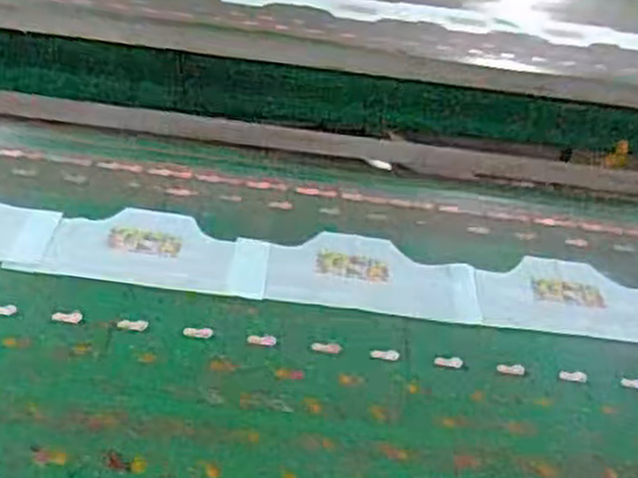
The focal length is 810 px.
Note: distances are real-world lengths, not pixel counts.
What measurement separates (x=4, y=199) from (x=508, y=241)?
2.360ft

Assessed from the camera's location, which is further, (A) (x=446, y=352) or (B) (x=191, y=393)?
(A) (x=446, y=352)

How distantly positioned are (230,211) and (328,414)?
39.0cm

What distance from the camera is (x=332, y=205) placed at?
3.983ft

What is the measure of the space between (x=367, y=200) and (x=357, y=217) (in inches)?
2.09

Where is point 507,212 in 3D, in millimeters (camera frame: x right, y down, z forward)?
(285, -40, 1223)

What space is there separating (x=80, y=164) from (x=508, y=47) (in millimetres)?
1055

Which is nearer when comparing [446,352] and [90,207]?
[446,352]

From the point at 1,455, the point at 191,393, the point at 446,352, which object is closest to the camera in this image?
the point at 1,455

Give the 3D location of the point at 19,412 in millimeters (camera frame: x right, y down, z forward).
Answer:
(-306, 178, 832)

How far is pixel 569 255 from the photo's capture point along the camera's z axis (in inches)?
46.44

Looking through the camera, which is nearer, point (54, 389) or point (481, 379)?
point (54, 389)

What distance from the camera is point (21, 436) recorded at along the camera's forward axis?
2.660 feet

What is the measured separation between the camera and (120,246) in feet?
3.511

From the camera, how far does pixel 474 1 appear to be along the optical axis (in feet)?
7.106

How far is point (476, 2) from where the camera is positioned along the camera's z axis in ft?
7.093

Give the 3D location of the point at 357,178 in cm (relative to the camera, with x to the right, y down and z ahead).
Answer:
(6.2, -9.9, 131.9)

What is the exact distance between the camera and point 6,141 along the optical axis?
1.257 m

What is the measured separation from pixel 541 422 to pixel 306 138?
0.796 m

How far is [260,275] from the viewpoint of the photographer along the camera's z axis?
3.441 ft

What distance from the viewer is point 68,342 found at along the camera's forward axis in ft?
2.979

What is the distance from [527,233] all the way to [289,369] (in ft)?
1.562

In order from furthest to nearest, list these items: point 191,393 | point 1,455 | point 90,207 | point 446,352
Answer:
point 90,207, point 446,352, point 191,393, point 1,455
